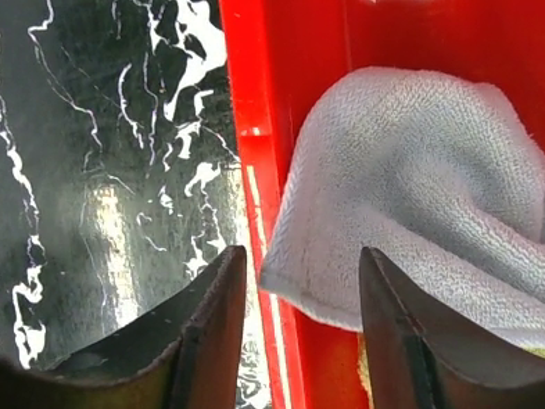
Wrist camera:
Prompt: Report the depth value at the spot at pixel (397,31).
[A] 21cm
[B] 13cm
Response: A

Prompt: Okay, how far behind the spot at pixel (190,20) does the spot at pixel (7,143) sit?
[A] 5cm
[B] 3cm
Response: A

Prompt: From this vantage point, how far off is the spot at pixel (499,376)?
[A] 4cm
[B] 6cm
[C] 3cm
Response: B

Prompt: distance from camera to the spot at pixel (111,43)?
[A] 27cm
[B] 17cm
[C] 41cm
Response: A

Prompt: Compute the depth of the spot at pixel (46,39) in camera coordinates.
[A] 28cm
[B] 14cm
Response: A

